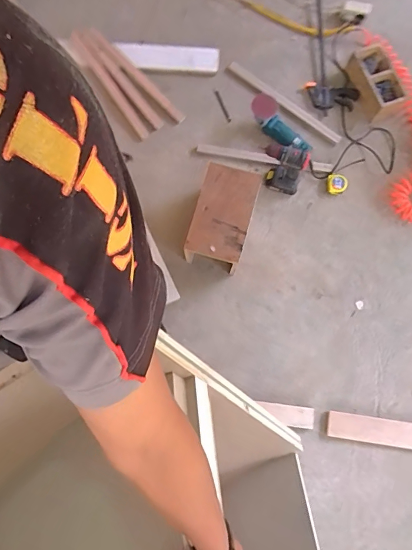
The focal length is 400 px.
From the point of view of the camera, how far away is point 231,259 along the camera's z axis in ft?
4.314

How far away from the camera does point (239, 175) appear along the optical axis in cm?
136.6

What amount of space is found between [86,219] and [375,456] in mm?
1532

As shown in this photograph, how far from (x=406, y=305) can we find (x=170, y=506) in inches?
53.75

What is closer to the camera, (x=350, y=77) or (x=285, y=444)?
(x=285, y=444)

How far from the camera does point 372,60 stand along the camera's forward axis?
1644 mm

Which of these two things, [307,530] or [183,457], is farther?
[307,530]

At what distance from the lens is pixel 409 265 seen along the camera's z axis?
149.9cm

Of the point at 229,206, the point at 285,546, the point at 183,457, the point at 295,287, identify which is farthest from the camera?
the point at 295,287

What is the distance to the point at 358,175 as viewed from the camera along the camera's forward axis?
162.7 centimetres

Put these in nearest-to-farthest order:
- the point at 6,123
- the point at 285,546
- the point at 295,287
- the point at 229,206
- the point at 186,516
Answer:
the point at 6,123
the point at 186,516
the point at 285,546
the point at 229,206
the point at 295,287

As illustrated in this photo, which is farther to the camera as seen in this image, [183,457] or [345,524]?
[345,524]

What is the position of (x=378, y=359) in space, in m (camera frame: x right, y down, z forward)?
(0.628, 0.307, 1.466)

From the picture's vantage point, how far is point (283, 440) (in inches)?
41.76

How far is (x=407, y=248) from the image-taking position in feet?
4.967

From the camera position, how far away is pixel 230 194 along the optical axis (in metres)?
1.356

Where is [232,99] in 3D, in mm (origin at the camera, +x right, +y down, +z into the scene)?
(111, -743, 1712)

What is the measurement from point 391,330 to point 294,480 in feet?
2.224

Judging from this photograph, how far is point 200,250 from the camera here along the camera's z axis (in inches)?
52.26

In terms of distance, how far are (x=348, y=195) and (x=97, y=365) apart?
61.77 inches

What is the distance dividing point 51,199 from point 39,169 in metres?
0.011

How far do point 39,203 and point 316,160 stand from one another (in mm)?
1658

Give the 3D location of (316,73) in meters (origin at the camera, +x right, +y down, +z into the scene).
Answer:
(0.481, -0.876, 1.759)
